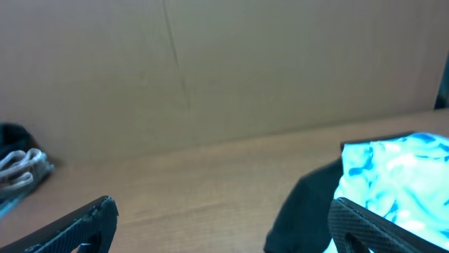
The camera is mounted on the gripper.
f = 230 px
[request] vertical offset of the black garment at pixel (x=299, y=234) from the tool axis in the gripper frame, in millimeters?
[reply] 206 mm down
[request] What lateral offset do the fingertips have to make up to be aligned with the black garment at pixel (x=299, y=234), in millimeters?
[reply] 110 mm to the right
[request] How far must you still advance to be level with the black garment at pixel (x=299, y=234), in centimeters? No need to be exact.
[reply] around 16 cm
